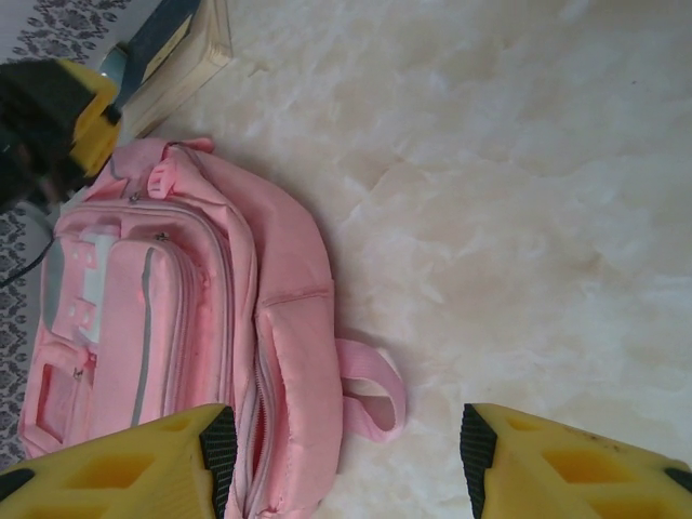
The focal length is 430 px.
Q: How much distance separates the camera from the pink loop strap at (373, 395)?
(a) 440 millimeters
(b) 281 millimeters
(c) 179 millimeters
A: b
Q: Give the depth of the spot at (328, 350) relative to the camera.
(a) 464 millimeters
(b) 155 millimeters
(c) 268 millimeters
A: c
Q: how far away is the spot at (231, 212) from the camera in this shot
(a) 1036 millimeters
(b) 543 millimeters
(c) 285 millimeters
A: c
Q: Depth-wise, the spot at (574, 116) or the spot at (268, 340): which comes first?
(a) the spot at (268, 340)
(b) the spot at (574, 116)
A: b
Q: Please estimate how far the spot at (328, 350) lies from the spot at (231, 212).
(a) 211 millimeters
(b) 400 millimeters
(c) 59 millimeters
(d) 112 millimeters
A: d
